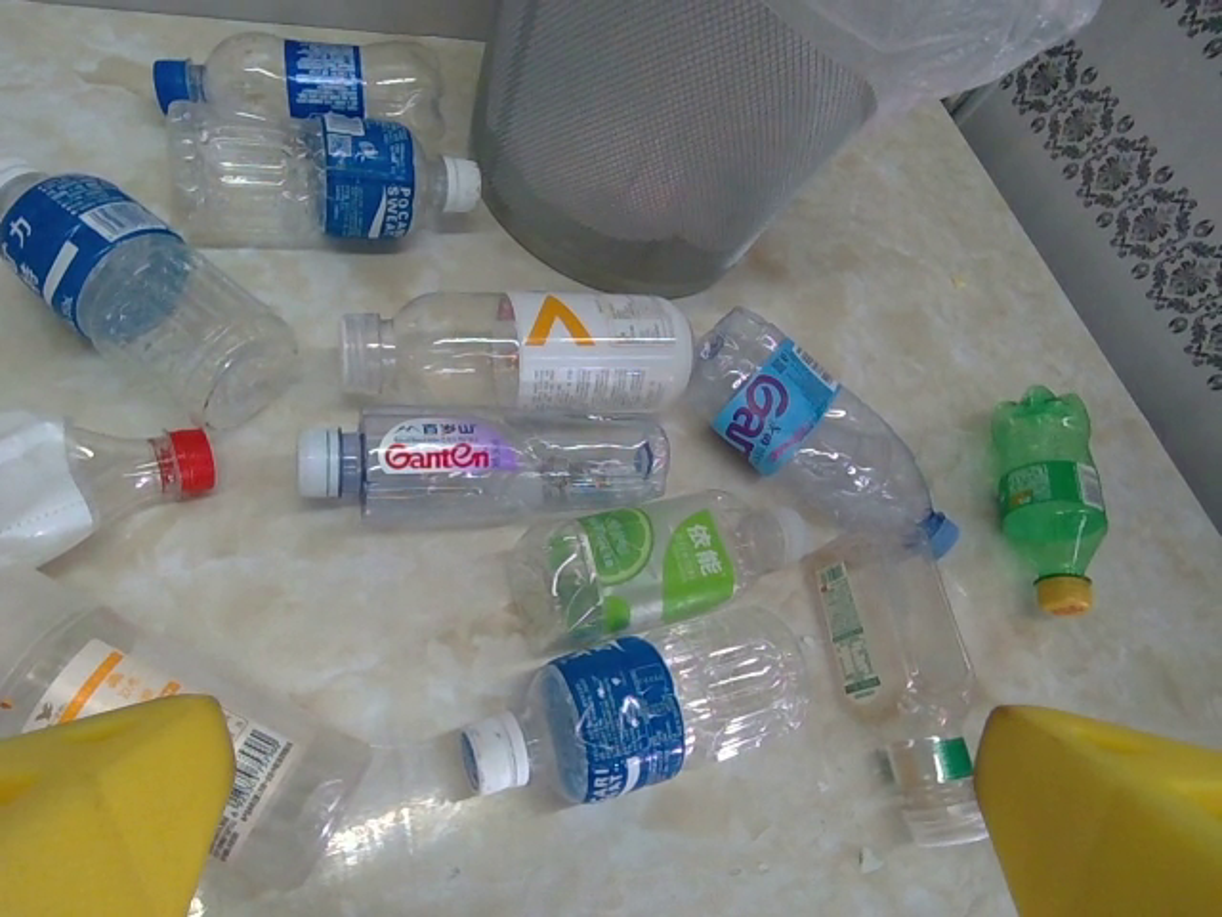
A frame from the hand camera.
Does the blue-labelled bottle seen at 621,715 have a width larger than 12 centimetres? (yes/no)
no
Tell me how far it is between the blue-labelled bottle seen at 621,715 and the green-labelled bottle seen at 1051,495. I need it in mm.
342 millimetres
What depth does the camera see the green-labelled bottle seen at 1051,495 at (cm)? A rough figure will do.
48 centimetres
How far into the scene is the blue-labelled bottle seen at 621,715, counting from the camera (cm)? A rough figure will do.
31 centimetres
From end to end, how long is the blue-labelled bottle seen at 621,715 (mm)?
162 millimetres
